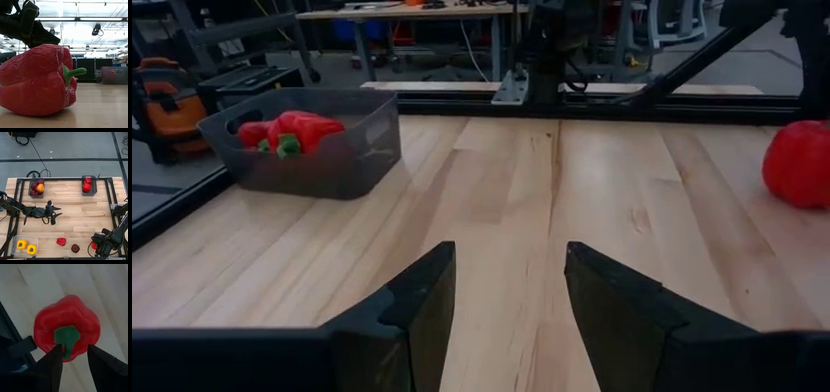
Euclidean distance to the red pepper near (799, 163) from fingertips (millimeters)	345
